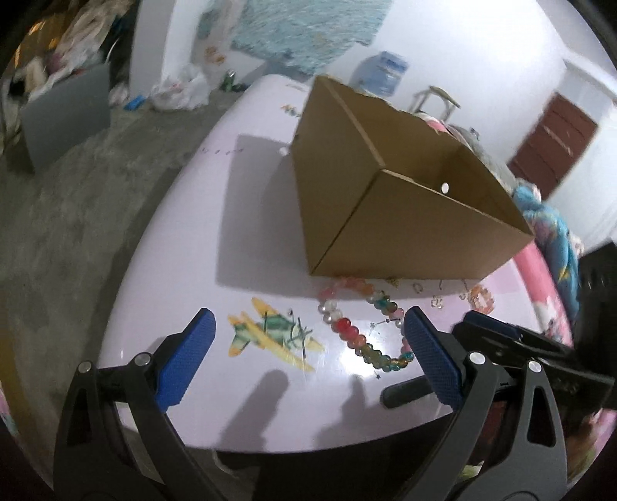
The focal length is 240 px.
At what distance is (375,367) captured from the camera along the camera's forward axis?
0.167m

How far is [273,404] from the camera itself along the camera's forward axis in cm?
12.7

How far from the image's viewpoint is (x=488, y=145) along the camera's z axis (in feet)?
6.717

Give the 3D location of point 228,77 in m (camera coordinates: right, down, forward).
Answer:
(-0.636, -1.305, 1.422)

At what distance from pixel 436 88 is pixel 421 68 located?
9.30 inches

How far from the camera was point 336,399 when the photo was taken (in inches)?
5.60

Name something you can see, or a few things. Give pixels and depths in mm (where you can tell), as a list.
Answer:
- table (201, 231): 185 mm
- aeroplane sticker (270, 331): 158 mm
- multicoloured bead bracelet (357, 320)
- open cardboard box (385, 200): 136 mm

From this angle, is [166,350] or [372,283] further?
[372,283]

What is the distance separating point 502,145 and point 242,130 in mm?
3195

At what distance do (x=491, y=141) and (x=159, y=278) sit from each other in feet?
10.416

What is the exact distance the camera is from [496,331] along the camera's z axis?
0.110 m

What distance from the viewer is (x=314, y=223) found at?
201 millimetres

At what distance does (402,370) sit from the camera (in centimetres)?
17.2

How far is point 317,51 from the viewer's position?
1420 mm

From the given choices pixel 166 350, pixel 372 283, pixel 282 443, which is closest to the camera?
pixel 166 350

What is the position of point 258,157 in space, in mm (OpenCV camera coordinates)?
(-64, -107, 273)

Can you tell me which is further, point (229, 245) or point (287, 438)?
point (229, 245)

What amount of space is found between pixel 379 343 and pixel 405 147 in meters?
0.287
